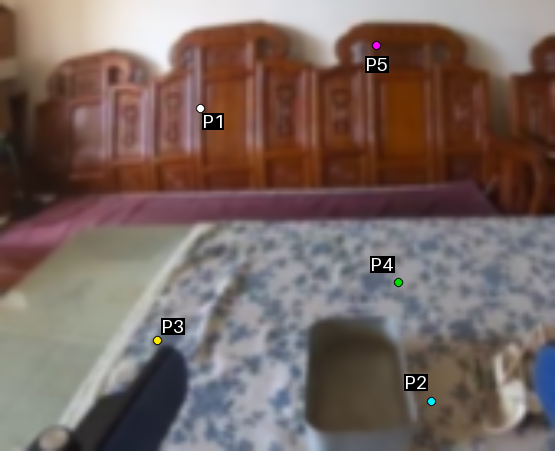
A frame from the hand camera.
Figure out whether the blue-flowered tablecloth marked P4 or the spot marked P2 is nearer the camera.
spot marked P2
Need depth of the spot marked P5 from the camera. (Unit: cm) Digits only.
155.9
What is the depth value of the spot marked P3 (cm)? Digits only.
66.3
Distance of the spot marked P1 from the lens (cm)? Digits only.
174.5
